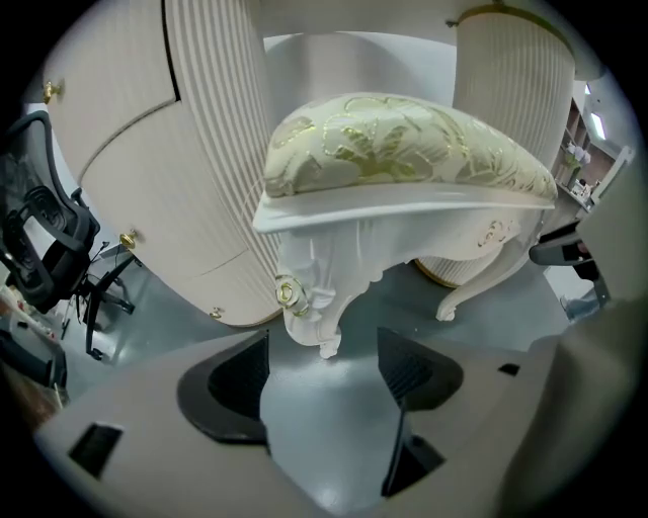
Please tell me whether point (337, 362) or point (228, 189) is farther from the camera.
point (337, 362)
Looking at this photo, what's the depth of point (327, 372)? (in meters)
0.320 meters
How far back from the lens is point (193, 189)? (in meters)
0.138 meters
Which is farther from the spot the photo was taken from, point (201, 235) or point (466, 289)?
point (466, 289)
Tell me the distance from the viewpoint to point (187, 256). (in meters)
0.184 meters
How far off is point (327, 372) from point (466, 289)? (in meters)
0.378 meters
